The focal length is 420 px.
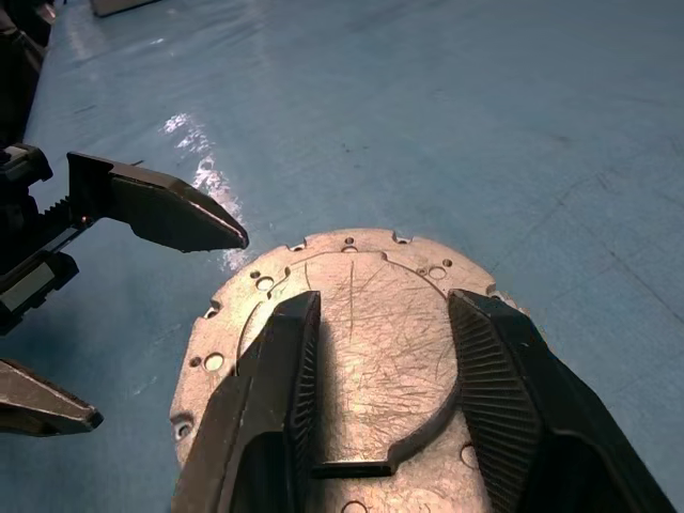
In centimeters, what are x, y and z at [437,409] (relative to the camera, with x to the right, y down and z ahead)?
(2.1, 3.1, 8.5)

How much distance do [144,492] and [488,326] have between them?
0.12 metres

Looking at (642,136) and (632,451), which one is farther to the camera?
(642,136)

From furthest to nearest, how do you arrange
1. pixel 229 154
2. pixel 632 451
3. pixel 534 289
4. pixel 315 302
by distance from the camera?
1. pixel 229 154
2. pixel 534 289
3. pixel 315 302
4. pixel 632 451

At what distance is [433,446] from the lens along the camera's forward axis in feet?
0.27

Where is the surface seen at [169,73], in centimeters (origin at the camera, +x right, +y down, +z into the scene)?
(-15.4, -17.1, 38.7)

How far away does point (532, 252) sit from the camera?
0.18 metres

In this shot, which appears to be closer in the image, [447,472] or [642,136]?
[447,472]

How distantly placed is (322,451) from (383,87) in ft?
0.89

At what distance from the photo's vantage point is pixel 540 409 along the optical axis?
6.1 centimetres

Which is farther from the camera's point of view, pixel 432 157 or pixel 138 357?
pixel 432 157

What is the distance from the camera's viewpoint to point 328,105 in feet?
0.96

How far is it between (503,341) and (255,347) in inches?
1.75

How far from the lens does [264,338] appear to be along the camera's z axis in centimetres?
8.0

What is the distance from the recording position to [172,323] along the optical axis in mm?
175

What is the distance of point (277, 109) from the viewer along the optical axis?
0.986ft

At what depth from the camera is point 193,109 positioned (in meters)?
0.32

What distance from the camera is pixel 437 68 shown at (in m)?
0.31

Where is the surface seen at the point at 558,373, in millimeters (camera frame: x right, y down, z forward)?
(36, 19, 68)

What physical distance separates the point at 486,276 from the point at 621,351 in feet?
0.22

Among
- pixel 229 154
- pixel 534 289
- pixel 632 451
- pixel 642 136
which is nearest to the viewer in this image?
pixel 632 451

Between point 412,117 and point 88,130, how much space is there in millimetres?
251

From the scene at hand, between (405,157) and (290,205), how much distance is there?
0.07m
